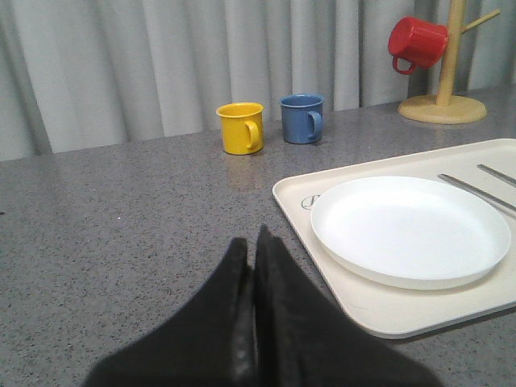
1. Compared with the right side of the image, does the left side show more or less of the wooden stand at (443, 108)?
Less.
2. Ignoring the half of the frame that the part of the white plate at (409, 233) is in, which half remains to look at, left or right?
Left.
